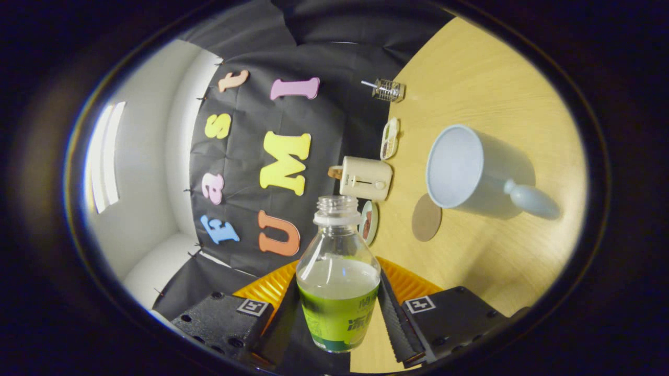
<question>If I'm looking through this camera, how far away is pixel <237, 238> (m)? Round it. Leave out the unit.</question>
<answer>0.95</answer>
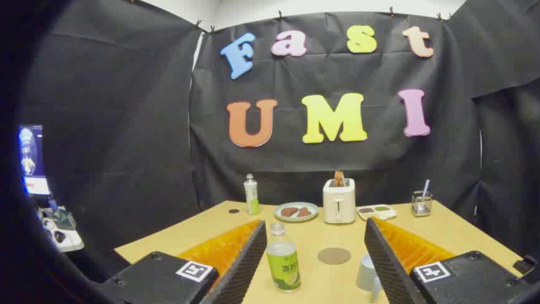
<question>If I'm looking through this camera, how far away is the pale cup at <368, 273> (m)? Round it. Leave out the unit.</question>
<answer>0.28</answer>
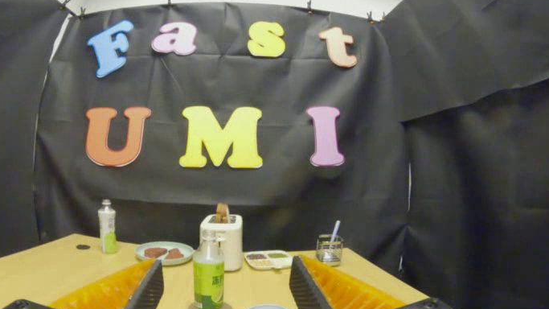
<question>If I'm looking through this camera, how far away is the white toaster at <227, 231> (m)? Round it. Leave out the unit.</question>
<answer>0.67</answer>
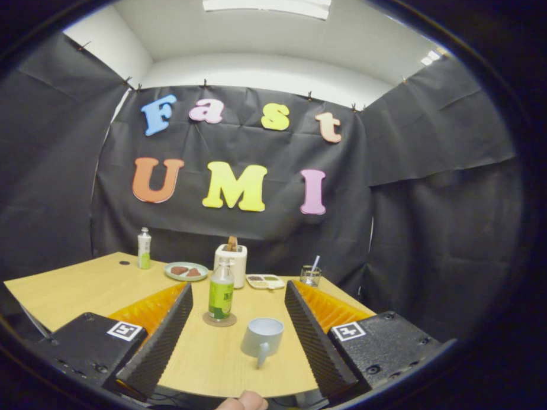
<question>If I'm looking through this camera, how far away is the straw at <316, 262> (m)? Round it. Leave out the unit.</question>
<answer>0.81</answer>
